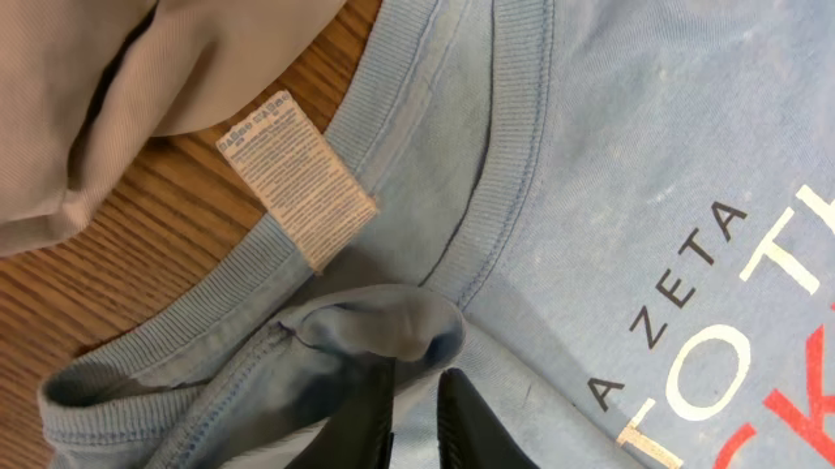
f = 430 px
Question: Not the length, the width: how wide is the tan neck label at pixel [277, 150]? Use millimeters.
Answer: 26

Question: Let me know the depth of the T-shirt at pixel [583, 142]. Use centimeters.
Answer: 14.0

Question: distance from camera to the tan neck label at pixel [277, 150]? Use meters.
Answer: 0.128

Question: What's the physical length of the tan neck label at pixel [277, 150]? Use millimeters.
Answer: 48

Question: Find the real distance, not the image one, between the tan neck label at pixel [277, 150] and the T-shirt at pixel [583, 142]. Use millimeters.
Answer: 98

